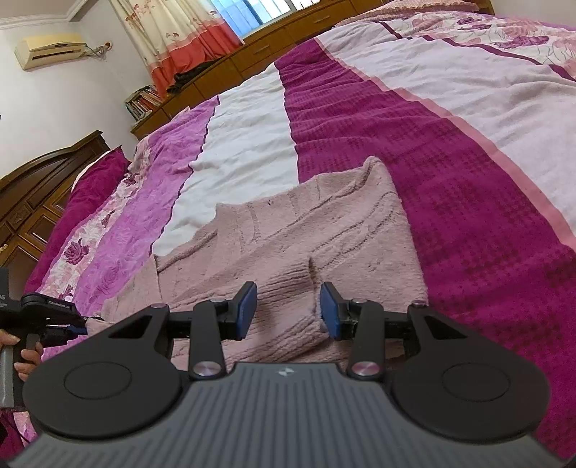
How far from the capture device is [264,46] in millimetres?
1926

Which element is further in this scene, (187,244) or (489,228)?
(187,244)

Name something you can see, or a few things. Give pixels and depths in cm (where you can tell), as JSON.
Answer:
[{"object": "wooden cabinets", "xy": [252, 61], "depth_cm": 199.0}, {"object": "bedspread", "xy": [504, 108], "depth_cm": 19.2}, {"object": "dark wooden headboard", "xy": [40, 194]}]

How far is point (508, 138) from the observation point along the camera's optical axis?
0.558 feet

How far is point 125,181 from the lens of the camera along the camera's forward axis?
1.21 meters

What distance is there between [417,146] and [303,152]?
169 millimetres

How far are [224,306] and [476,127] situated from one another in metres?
0.26

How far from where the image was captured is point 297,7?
210.5 cm

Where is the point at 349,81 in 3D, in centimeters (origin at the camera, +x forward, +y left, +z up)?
(51.0, -13.2, 30.8)

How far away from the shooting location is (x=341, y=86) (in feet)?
1.66

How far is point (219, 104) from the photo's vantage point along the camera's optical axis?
40.18 inches

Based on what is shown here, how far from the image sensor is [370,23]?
681mm

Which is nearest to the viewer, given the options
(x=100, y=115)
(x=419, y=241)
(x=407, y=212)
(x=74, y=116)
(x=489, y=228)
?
(x=489, y=228)

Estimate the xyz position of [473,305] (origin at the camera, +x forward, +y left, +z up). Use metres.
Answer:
(0.118, -0.103, -0.045)

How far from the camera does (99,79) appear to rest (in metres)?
1.94

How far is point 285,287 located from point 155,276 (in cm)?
25.2

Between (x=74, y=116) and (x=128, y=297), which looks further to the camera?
(x=74, y=116)

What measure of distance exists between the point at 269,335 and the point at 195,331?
84 mm
